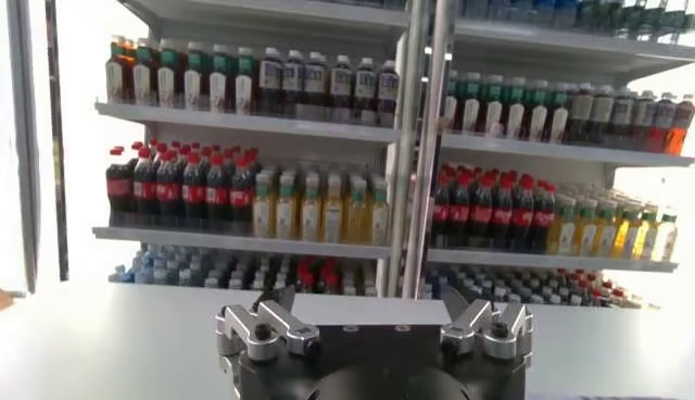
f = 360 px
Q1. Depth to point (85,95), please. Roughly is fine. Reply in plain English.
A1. Depth: 60 in.

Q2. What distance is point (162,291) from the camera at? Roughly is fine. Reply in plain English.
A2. 21 in.

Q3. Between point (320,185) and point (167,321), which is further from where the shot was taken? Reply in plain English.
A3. The farther one is point (320,185).

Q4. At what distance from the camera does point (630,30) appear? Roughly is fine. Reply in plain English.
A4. 46 in from the camera.

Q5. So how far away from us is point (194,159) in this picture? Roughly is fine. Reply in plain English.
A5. Close to 43 in.

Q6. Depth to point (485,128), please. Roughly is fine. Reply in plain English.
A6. Maybe 44 in.

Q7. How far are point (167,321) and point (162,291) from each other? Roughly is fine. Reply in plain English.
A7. Roughly 3 in in a straight line.

